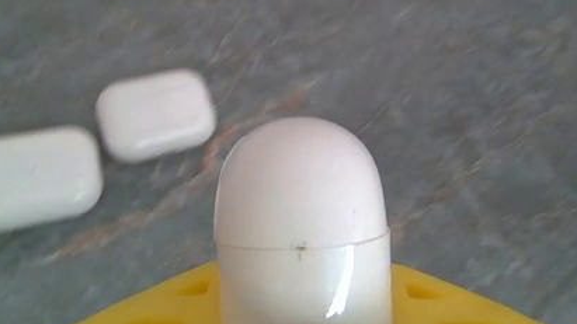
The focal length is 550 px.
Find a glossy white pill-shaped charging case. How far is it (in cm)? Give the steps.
Location: (301, 201)
Edge pixels: (220, 274), (389, 270)
Size in pixels = sqrt((389 - 220)**2 + (274 - 270)**2) = 169 px
Real size ~ 1.9 cm
Depth = focal length * real size / size in pixels = 550 * 1.9 / 169 = 6.2 cm
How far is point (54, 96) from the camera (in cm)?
30.0
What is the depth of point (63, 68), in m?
0.309
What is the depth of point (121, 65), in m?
0.321
